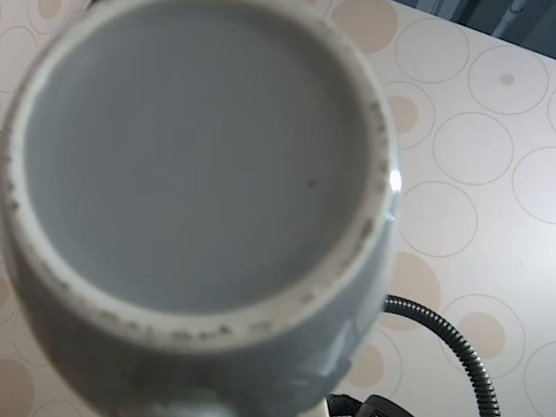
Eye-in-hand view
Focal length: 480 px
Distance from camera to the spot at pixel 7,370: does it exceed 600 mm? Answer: yep
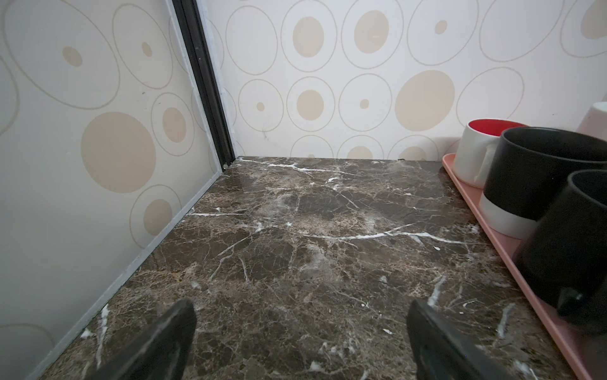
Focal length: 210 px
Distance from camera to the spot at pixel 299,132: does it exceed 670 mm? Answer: nope
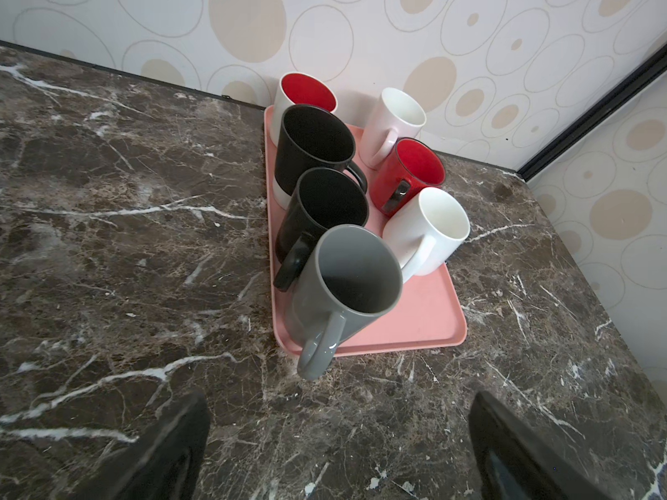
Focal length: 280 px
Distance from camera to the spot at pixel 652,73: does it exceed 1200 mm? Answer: nope
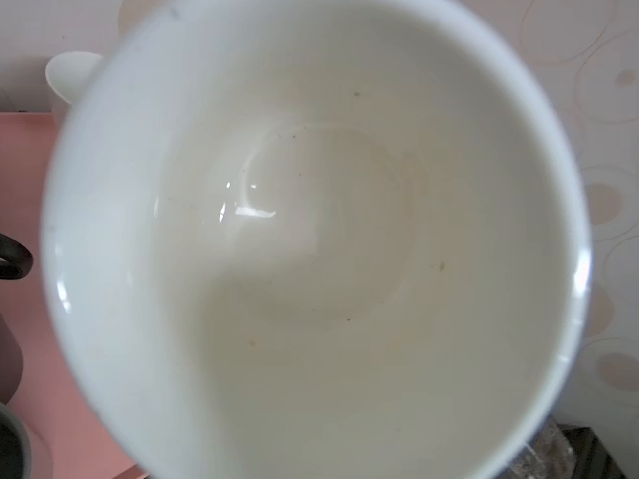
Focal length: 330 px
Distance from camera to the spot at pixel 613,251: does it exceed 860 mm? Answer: nope
